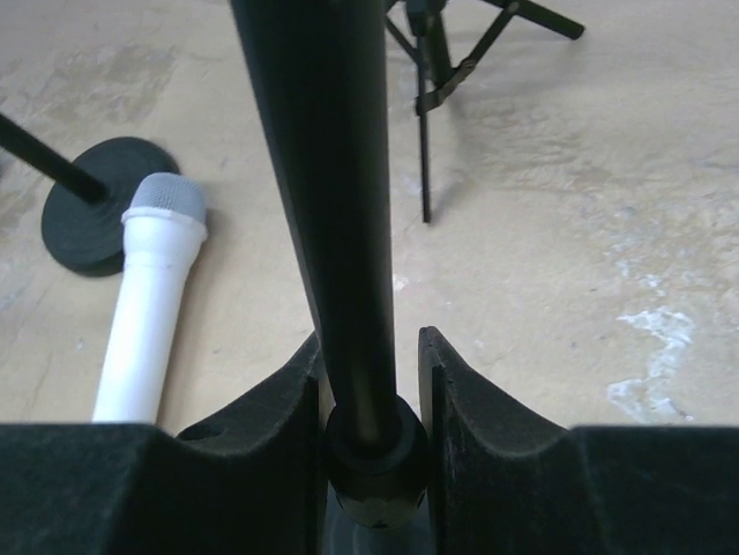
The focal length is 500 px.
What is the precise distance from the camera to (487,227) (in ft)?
0.927

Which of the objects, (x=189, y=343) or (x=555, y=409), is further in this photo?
(x=189, y=343)

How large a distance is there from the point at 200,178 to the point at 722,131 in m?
0.325

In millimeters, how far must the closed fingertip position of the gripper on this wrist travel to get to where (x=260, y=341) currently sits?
165

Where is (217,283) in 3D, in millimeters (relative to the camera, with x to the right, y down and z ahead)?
(-97, 4, 323)

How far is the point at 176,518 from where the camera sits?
3.9cm

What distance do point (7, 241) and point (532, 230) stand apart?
15.47 inches

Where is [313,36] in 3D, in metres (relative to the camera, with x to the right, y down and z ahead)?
(-0.004, -0.019, 0.040)

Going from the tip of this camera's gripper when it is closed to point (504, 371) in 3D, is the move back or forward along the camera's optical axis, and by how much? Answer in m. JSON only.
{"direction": "forward", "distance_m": 0.102}

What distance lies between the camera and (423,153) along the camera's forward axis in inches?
10.77

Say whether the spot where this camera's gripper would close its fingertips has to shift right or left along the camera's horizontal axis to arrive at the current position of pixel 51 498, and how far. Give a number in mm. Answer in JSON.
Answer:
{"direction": "left", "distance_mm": 23}

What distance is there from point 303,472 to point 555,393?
0.630 ft

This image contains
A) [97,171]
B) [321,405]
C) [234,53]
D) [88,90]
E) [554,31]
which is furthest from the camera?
[88,90]

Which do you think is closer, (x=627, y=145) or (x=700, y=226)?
(x=700, y=226)

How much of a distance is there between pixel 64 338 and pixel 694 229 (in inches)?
15.37

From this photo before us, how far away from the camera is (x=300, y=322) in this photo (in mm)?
295

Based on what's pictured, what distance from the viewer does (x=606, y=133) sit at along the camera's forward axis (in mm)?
282

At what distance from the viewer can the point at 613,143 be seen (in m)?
0.279

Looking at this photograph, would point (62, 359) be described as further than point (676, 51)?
Yes

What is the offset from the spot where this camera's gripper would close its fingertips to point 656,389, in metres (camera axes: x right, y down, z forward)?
(0.131, 0.034, 0.078)

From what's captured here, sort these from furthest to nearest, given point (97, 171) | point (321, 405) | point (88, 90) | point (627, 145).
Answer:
point (88, 90)
point (97, 171)
point (627, 145)
point (321, 405)

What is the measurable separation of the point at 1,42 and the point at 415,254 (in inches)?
19.69

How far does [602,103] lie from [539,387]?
171 mm

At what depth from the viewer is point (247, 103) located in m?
0.375

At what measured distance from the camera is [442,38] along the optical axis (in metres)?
0.278

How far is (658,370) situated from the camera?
0.755ft

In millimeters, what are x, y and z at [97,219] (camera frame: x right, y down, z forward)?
(-188, -40, 350)
